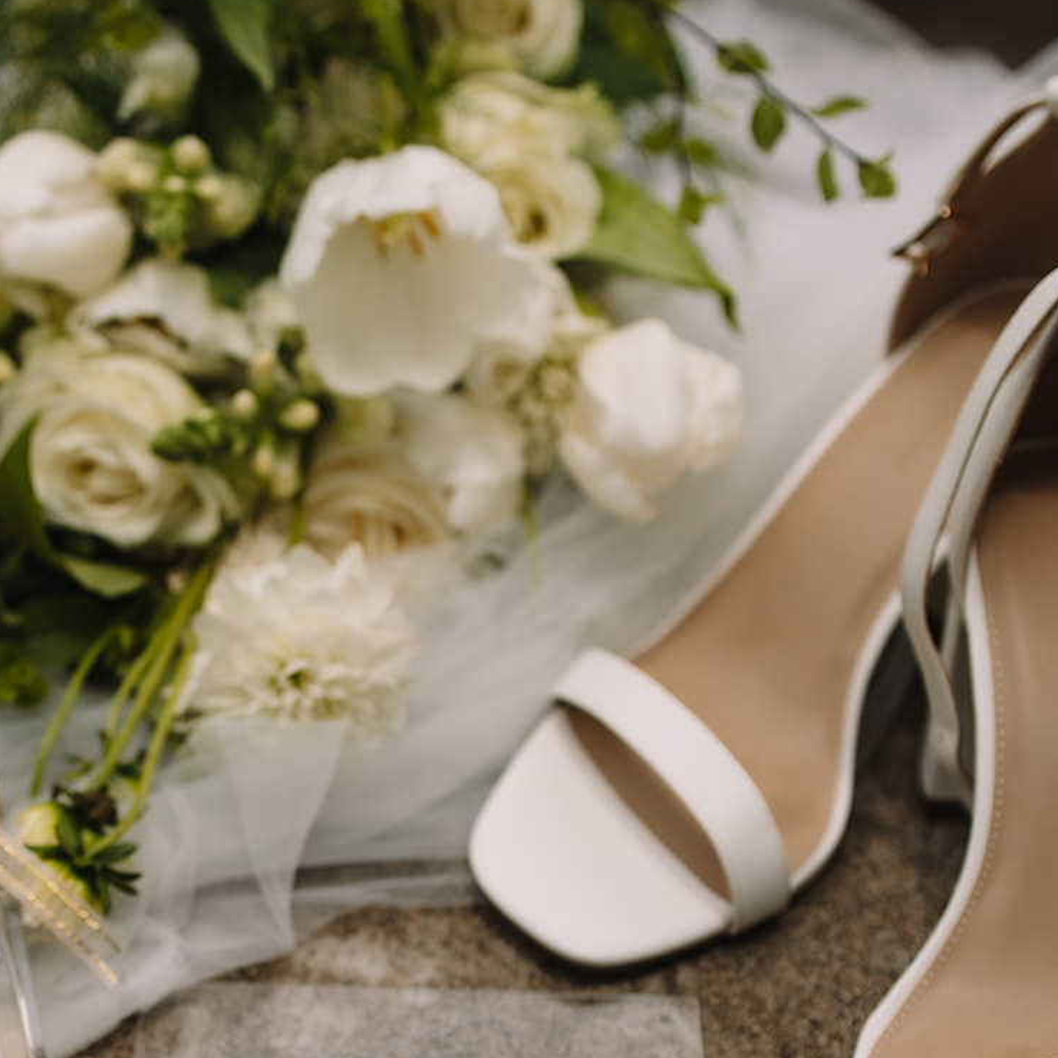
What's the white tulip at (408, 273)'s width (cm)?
5.8 cm

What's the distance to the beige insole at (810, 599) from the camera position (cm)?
44.0 cm

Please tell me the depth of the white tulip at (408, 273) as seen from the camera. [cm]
39.1 cm

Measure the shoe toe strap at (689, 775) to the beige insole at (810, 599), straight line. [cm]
6.9 cm

